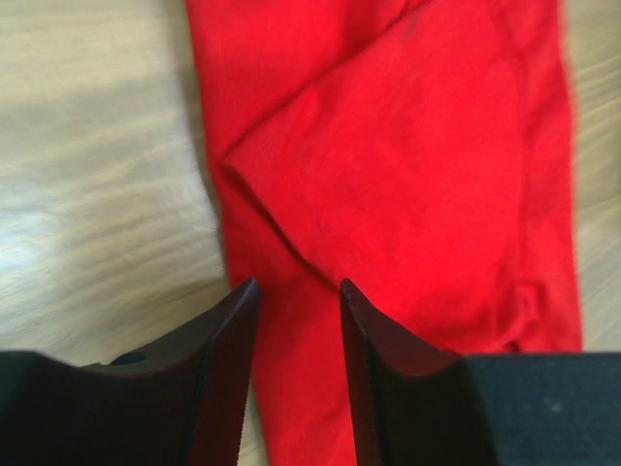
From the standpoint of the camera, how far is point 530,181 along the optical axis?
22.6cm

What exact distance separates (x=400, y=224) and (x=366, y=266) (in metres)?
0.03

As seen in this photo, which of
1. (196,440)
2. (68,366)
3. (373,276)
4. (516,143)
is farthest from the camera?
(516,143)

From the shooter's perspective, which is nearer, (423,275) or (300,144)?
(300,144)

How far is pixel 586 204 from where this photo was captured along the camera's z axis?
10.31 inches

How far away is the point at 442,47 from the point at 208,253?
144mm

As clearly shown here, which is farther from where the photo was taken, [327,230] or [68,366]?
[327,230]

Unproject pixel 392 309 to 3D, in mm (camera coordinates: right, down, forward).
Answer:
(39, 35, 186)

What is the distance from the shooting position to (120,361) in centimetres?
7.1

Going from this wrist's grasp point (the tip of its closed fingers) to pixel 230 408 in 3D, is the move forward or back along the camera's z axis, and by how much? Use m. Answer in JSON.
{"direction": "back", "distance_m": 0.052}

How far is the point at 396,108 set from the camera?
170mm

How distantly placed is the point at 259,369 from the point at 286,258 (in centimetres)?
4.6

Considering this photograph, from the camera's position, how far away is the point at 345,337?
11.8 centimetres

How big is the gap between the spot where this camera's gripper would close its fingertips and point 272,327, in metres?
0.02

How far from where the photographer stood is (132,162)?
126 millimetres

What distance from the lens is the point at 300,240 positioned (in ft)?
0.51

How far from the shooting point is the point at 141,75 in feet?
0.41

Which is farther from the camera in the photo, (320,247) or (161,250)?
(320,247)

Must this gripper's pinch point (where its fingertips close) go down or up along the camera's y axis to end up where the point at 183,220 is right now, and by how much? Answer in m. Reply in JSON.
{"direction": "up", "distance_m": 0.025}

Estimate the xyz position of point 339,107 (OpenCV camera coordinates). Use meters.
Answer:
(0.011, -0.054, 0.156)

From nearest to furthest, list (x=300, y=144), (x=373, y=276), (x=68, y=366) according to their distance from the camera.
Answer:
(x=68, y=366) < (x=300, y=144) < (x=373, y=276)

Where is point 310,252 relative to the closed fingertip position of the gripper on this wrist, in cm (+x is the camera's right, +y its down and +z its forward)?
(0.5, -1.2, 0.9)

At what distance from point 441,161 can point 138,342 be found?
156mm

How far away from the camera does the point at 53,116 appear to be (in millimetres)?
115

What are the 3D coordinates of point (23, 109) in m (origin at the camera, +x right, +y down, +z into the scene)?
(-0.085, -0.038, 0.111)

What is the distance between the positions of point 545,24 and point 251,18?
18.2 cm

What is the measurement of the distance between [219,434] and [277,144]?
0.10m
